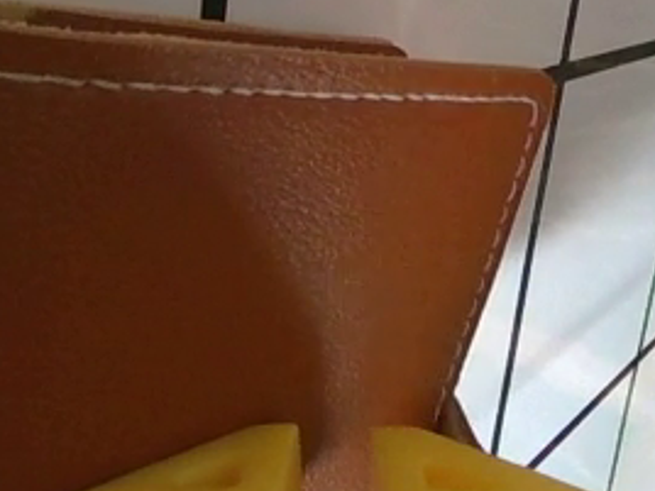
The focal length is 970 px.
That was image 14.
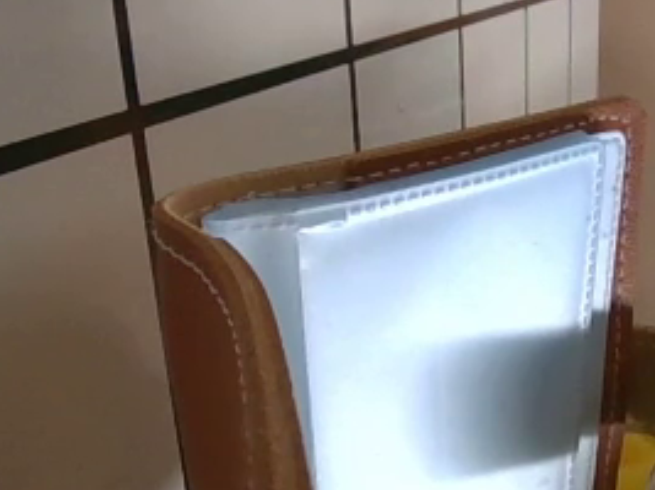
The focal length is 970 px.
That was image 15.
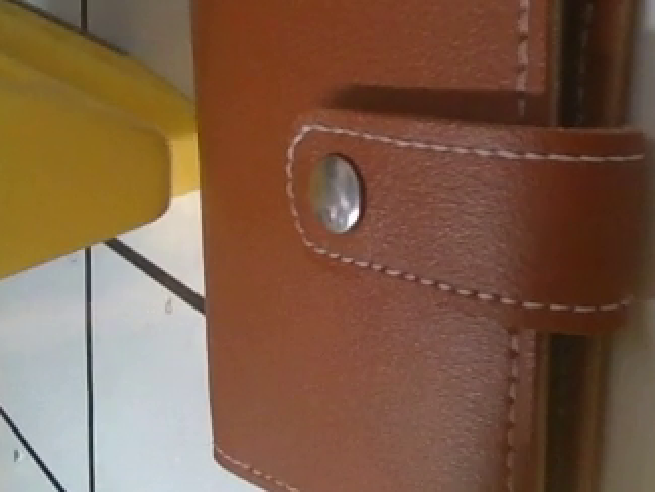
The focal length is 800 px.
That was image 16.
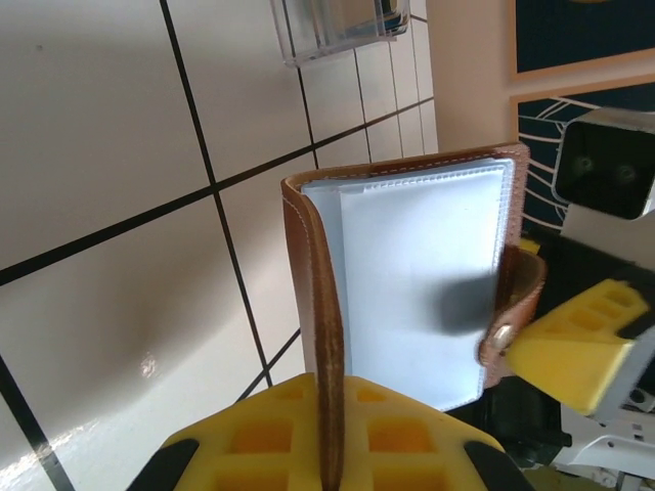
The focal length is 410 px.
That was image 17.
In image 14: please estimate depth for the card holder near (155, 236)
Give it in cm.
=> Approx. 7.4 centimetres.
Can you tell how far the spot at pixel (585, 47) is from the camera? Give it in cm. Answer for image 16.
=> Approx. 8.6 centimetres.
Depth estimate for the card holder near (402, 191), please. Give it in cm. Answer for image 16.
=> Approx. 9.4 centimetres.
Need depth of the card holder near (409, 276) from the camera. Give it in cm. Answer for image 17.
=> Approx. 12.8 centimetres.
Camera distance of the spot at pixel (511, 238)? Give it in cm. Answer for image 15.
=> Approx. 13.0 centimetres.
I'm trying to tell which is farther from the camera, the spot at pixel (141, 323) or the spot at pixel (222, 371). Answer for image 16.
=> The spot at pixel (141, 323).
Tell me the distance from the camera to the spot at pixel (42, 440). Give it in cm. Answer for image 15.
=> Approx. 15.0 centimetres.
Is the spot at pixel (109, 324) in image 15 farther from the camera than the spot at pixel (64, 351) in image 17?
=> Yep.
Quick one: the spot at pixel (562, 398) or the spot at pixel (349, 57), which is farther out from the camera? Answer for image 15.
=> The spot at pixel (349, 57).
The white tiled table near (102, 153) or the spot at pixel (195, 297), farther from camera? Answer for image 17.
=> The spot at pixel (195, 297).
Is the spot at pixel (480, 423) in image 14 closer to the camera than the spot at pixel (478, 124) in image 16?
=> Nope.
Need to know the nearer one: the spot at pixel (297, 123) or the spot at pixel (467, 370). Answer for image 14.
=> The spot at pixel (297, 123).
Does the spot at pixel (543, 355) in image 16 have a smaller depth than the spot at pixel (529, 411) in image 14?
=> Yep.
